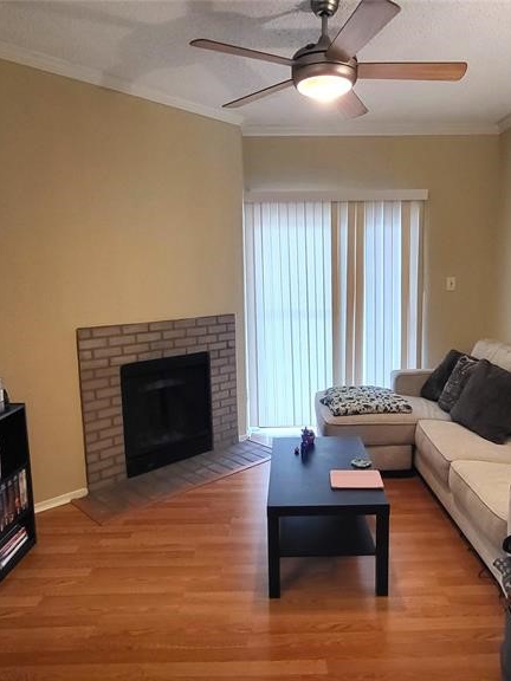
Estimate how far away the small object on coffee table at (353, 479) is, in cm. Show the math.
Edges: (329, 480), (382, 480)
True span ≈ 25.1 cm
Span in pixels = 382 − 329 = 53 px
Focal length ≈ 480 px
Depth = focal length × true span ÷ span in pixels = 480 × 25.1 ÷ 53 = 227.3 cm
